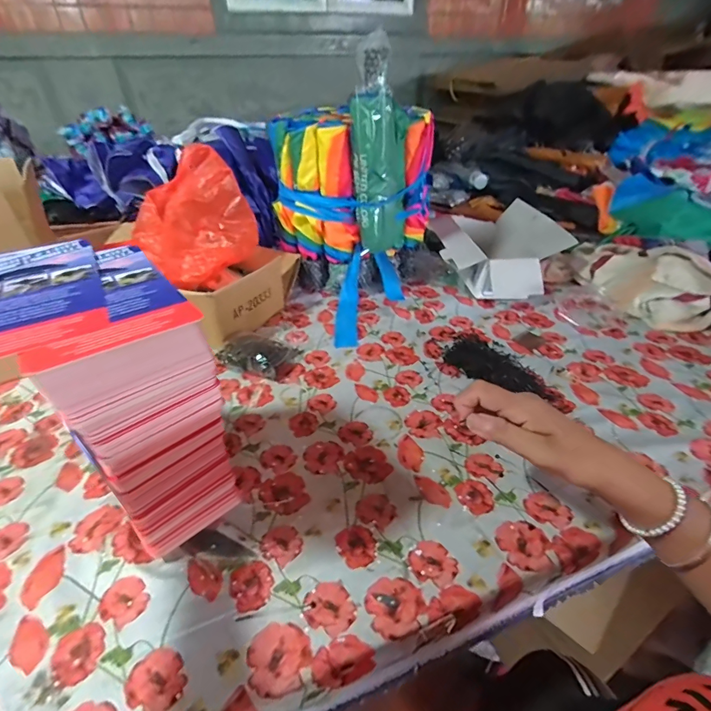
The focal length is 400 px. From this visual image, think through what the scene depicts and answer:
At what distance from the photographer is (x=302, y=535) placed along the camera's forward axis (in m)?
0.382

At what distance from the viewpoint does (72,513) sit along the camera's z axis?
41.1 centimetres

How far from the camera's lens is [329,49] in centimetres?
196.3

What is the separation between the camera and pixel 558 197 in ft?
3.325

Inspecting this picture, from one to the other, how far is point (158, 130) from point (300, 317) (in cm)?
210.4

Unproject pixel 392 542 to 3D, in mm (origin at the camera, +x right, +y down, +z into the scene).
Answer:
(34, 175, 376)

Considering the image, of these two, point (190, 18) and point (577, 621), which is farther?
point (190, 18)

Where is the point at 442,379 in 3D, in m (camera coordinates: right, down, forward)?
(0.125, 0.034, 0.572)

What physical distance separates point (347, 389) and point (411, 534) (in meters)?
0.227

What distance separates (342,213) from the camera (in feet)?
2.313

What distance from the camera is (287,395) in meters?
0.553

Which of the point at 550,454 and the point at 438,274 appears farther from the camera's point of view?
the point at 438,274

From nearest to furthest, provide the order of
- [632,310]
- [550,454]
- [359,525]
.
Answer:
[550,454], [359,525], [632,310]

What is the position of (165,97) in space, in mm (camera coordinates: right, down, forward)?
(-1029, -1402, 2177)

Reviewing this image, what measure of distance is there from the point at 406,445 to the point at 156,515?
0.871ft

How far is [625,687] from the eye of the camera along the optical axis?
0.856 metres

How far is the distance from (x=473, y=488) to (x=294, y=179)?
57.0 centimetres

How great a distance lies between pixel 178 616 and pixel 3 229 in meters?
0.500

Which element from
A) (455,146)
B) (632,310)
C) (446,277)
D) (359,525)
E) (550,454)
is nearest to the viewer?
(550,454)

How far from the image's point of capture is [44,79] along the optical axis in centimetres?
203.0

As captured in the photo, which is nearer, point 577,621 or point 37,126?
point 577,621

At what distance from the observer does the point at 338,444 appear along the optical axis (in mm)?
476

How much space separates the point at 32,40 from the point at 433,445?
8.845ft
